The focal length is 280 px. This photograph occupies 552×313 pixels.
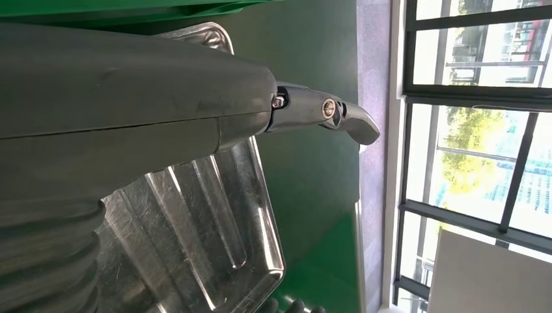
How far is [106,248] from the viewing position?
0.230 m
